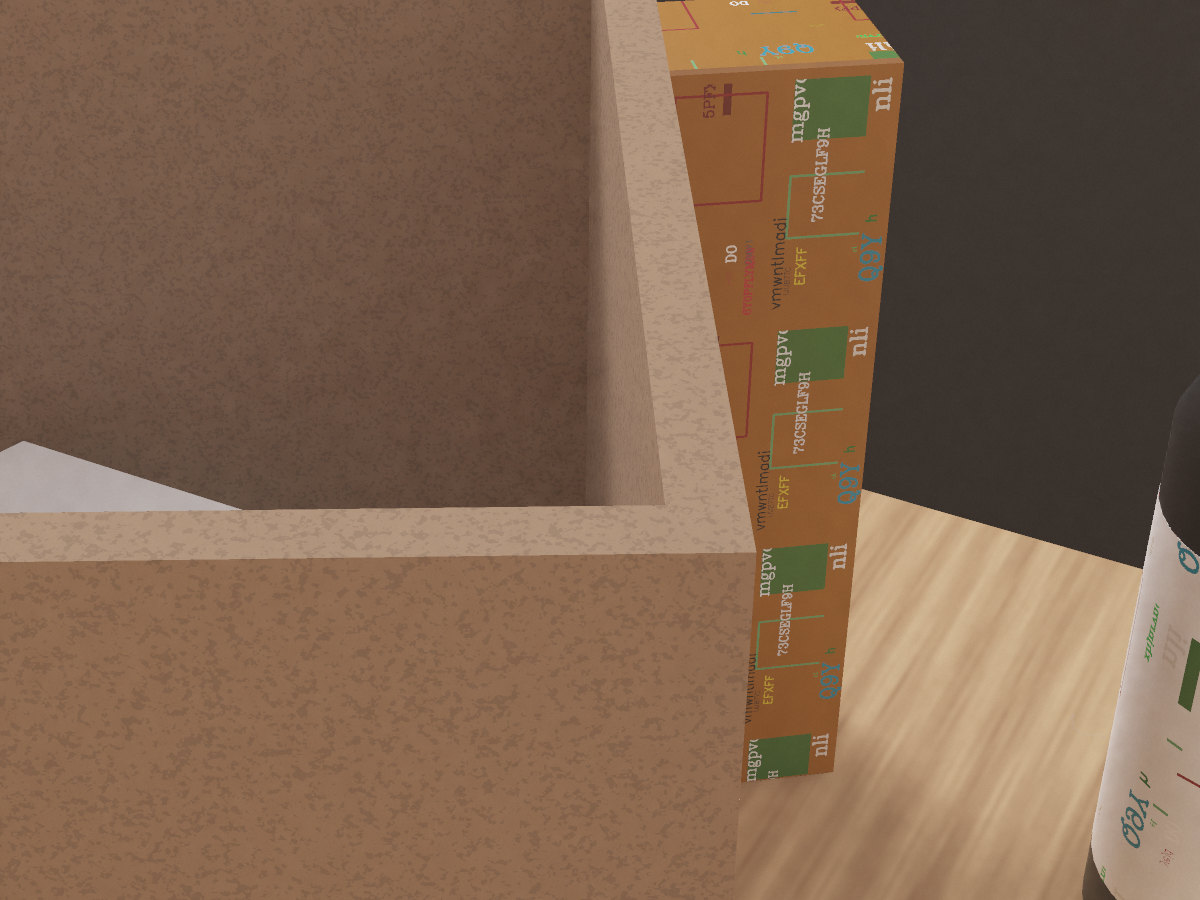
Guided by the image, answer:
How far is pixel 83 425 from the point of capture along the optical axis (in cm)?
40.4

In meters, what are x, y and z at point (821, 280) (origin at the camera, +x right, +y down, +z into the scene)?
(0.045, -0.035, 0.416)

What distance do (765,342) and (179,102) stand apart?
5.08 inches

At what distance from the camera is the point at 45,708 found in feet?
0.645

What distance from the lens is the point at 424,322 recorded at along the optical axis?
0.394 metres

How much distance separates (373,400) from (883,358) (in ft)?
1.880

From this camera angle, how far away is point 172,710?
197mm

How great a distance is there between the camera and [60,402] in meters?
0.401

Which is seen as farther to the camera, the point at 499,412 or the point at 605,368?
the point at 499,412

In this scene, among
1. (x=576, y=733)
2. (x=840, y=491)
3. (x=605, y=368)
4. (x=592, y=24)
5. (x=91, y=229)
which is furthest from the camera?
(x=840, y=491)

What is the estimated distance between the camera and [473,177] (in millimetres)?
378

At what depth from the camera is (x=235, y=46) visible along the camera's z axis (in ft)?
1.189

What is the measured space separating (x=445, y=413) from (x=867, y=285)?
0.298 feet

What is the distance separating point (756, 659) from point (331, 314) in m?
0.137

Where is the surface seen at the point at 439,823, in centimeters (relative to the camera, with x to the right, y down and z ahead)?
(-1.6, 3.8, 20.7)

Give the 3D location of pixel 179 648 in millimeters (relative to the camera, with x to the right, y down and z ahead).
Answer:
(-40, 19, 193)

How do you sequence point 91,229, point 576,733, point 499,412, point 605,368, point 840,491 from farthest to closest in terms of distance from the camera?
point 840,491 → point 499,412 → point 91,229 → point 605,368 → point 576,733

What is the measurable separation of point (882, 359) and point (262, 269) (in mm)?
595

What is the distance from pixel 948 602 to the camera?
21.64 inches

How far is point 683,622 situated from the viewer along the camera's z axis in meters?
0.194

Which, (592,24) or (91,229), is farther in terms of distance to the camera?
(91,229)

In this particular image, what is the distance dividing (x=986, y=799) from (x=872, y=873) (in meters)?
0.039
